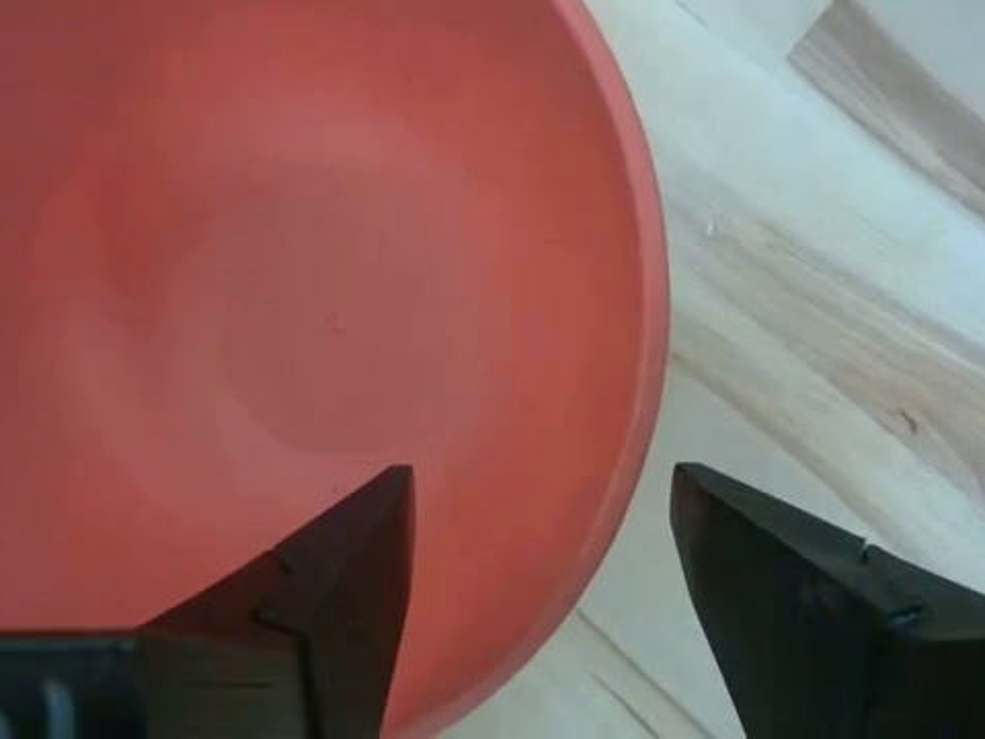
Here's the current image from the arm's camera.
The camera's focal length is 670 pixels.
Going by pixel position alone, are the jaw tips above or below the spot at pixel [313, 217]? below
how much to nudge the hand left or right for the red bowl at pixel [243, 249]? 0.067 m to the left
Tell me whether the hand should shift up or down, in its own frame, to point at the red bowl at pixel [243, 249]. up
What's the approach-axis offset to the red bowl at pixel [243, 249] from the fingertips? 0.063 m
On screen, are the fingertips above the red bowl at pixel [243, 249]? no
